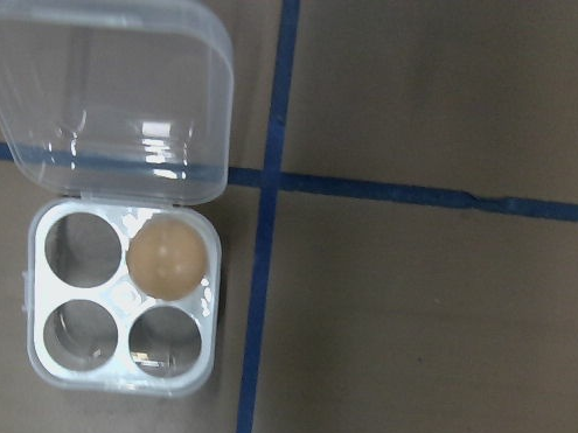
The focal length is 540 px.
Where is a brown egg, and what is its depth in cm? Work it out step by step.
Pixel: (166, 257)
Edge pixels: (139, 286), (195, 230)
Size in the image = √((195 − 139)² + (286 − 230)²) = 79 px
True size ≈ 3.9 cm
Distance from the camera = focal length × true size ÷ size in the image = 540 × 3.9 ÷ 79 = 26.7 cm
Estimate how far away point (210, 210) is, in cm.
31.5
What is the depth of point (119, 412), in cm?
33.6
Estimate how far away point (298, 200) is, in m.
0.313
